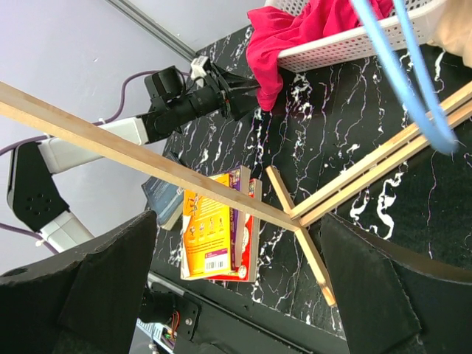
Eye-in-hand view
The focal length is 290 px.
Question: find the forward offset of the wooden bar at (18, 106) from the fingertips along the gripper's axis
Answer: Roughly 4.0 in.

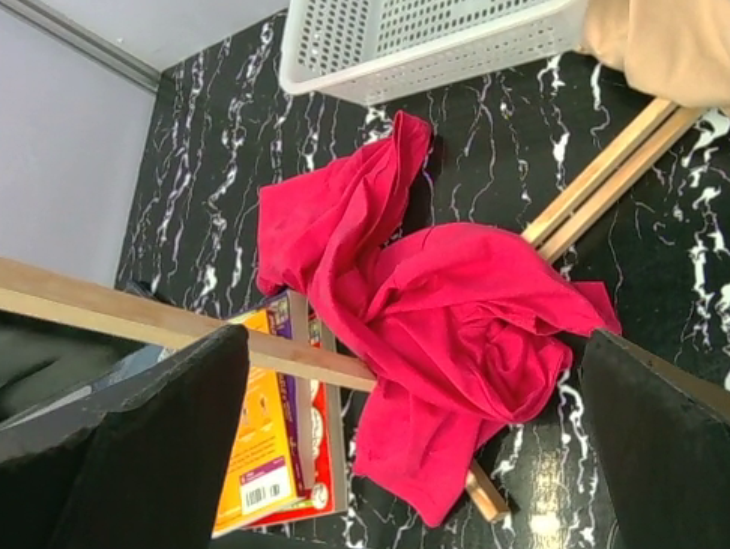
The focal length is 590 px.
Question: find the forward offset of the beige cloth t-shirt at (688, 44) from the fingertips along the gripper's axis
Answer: Roughly 12.5 in.

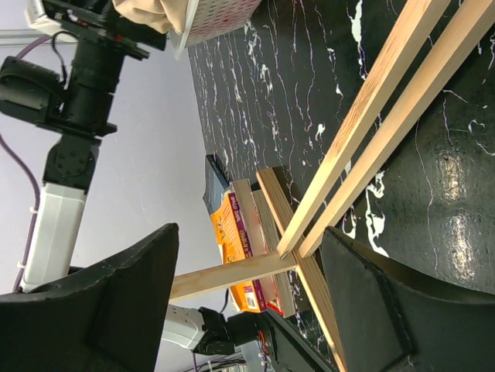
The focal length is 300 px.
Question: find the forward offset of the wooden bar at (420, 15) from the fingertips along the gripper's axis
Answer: Roughly 2.3 in.

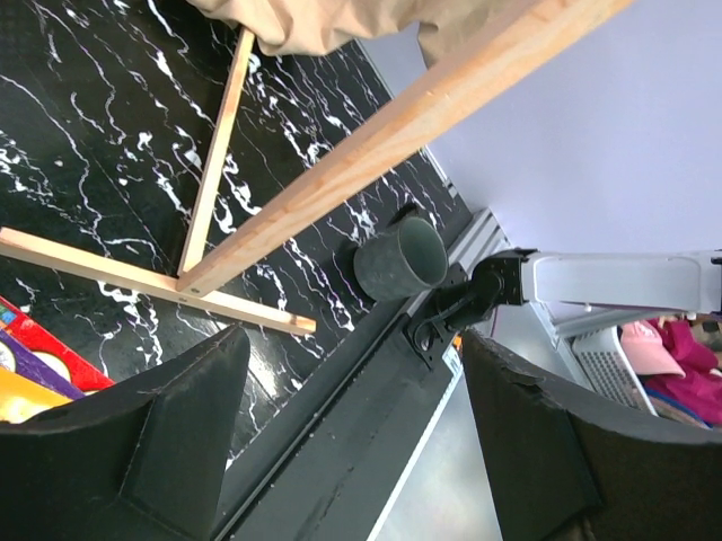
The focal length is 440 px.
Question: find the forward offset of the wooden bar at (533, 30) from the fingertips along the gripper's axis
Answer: Roughly 3.4 in.

